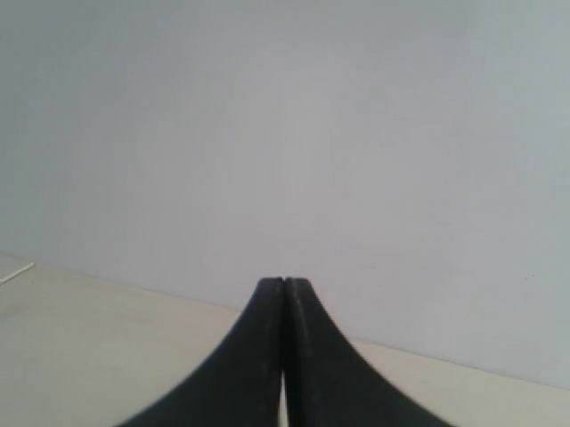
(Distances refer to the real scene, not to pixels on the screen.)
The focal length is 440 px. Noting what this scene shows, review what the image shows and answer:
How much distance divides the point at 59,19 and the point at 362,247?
0.552 metres

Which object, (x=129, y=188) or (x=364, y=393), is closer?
(x=364, y=393)

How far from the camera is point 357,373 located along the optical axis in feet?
0.241

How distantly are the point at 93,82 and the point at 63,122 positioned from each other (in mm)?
76

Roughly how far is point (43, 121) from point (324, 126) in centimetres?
41.8

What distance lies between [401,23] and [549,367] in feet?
1.917

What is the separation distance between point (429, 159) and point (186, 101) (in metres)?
0.367

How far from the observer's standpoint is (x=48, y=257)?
0.705 metres

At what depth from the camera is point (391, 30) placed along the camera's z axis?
2.013 ft

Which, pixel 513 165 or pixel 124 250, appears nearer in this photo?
pixel 513 165

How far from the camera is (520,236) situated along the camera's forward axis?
0.664 meters

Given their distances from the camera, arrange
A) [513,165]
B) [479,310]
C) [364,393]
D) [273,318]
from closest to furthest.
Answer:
[364,393]
[273,318]
[513,165]
[479,310]

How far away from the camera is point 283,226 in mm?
677

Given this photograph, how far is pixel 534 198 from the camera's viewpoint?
2.140 feet

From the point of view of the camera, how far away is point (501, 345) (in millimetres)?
701

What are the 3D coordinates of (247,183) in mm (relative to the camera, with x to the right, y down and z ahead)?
(-55, -15, 665)

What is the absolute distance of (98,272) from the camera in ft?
2.317

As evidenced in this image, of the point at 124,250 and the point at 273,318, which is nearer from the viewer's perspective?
the point at 273,318

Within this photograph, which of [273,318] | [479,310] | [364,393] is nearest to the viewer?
[364,393]

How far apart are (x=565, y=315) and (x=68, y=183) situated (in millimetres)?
794

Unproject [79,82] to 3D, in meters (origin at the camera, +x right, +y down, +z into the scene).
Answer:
(-0.296, -0.162, 0.643)

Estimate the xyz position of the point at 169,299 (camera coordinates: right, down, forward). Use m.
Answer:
(-0.180, 0.168, 0.698)

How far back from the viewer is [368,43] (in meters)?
0.618
